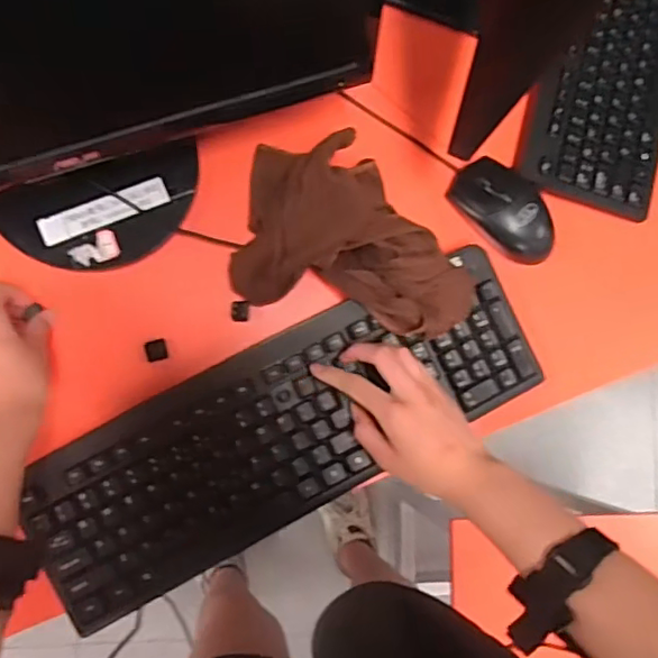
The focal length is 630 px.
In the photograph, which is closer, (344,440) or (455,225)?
(344,440)

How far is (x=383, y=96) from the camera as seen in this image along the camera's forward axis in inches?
23.34

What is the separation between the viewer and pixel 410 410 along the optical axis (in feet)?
1.56

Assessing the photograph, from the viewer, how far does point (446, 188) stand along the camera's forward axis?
59.2cm

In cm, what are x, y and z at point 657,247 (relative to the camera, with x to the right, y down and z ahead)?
(32.2, -8.0, 62.3)

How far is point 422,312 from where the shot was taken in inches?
20.54

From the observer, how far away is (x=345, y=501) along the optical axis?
1.24 metres

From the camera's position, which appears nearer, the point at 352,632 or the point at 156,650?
the point at 352,632

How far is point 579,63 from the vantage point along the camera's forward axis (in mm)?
605

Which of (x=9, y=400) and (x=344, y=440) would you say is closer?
(x=9, y=400)

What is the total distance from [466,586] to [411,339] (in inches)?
20.94

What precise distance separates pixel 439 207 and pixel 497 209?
0.05 m

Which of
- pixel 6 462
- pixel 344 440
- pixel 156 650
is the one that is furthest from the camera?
pixel 156 650

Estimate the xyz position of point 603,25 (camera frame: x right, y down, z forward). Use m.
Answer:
(0.267, -0.295, 0.618)

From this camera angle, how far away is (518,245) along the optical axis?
596 mm

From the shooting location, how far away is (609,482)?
4.841 ft

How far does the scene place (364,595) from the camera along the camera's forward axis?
669 millimetres

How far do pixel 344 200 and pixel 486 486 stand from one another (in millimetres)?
235

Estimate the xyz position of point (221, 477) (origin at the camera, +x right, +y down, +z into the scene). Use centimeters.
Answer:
(-8.7, 12.0, 51.4)

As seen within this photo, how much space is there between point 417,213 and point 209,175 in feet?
0.63

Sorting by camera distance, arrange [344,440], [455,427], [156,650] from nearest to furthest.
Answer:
[455,427] < [344,440] < [156,650]

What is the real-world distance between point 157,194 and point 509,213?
1.018ft

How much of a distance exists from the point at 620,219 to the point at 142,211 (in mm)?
449
